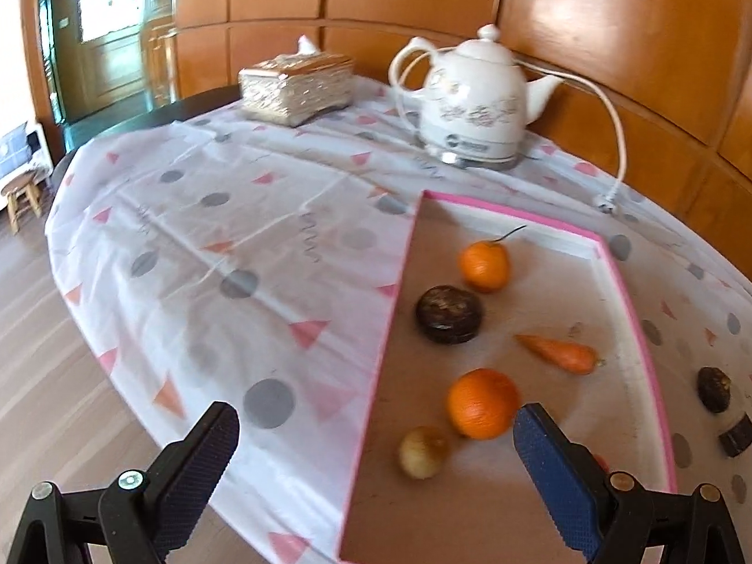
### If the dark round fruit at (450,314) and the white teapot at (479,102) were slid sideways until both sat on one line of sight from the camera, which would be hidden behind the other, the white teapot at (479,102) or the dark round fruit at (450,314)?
the white teapot

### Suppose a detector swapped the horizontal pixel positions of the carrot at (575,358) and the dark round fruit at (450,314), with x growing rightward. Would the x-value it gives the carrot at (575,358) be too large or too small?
too small

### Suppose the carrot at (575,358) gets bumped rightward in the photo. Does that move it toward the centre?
no

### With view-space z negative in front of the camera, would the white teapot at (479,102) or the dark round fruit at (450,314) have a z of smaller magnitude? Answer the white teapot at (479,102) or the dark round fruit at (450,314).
the dark round fruit

